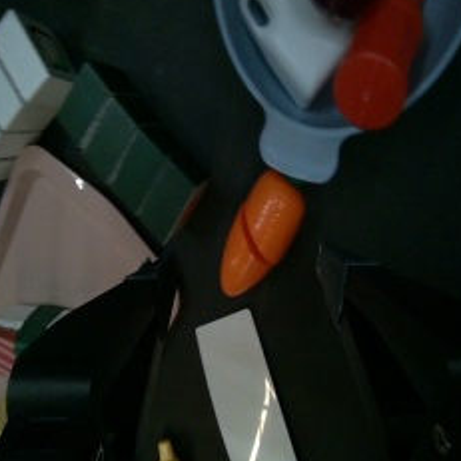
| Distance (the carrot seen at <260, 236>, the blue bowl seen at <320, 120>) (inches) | 2.4 |
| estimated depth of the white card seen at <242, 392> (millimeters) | 245 |
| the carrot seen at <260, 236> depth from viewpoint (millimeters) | 195 |
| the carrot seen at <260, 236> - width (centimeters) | 3.4 |
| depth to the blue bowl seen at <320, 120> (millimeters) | 168 |
